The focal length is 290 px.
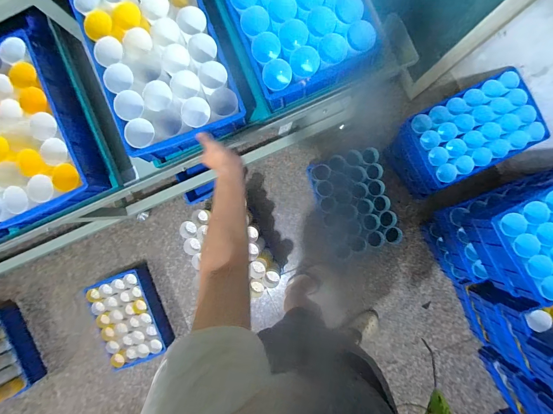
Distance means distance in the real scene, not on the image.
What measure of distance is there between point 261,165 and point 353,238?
1.701 ft

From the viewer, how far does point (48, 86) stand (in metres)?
0.675

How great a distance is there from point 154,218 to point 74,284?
63.6cm

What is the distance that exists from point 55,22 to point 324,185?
928 millimetres

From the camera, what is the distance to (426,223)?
124.5 centimetres

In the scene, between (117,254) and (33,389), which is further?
(33,389)

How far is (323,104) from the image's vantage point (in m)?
1.153

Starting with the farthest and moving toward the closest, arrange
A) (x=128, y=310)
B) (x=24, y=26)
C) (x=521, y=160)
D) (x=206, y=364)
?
(x=128, y=310)
(x=521, y=160)
(x=24, y=26)
(x=206, y=364)

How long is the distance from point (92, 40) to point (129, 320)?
117.2 centimetres

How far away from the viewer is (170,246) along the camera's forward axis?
1334mm

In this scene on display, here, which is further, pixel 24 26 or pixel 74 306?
pixel 74 306

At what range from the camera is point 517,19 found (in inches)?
34.54

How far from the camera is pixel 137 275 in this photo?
51.90 inches

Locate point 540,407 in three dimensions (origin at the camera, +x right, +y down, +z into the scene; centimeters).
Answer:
(91.4, 69.5, 99.7)

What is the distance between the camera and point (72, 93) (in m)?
0.746

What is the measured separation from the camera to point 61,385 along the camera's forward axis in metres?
1.582

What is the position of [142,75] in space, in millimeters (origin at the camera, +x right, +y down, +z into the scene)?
(-289, -285, 624)

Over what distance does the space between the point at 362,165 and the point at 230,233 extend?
72.1 cm

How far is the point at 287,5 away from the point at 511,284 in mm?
975

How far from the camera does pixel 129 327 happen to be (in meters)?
1.344

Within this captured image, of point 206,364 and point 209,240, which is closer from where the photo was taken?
point 206,364

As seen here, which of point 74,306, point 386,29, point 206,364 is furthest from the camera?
point 74,306

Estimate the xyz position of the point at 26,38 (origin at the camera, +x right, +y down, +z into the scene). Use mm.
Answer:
(-578, -389, 666)
